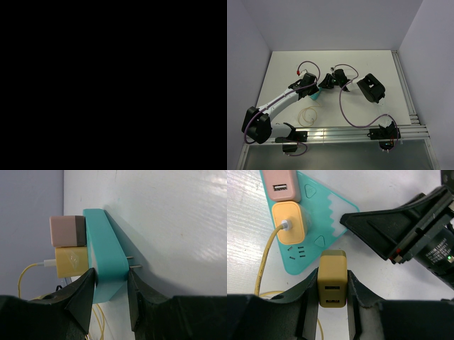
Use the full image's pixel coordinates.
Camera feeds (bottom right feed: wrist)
- I'm about to grab the plug seen at (x=332, y=278). How wide is it?
A. 0.044 m
B. 0.025 m
- B.
- From where the camera stands, is the plug seen at (x=332, y=278) or the teal socket block seen at (x=322, y=216) closer?
A. the teal socket block
B. the plug
- B.
- Estimate the distance that separates the teal socket block seen at (x=322, y=216) and the pink charger seen at (x=282, y=185).
A. 0.065 m
B. 0.153 m
C. 0.099 m
D. 0.042 m
- A.
- Length of the plug seen at (x=332, y=278)?
A. 0.055 m
B. 0.105 m
- A.
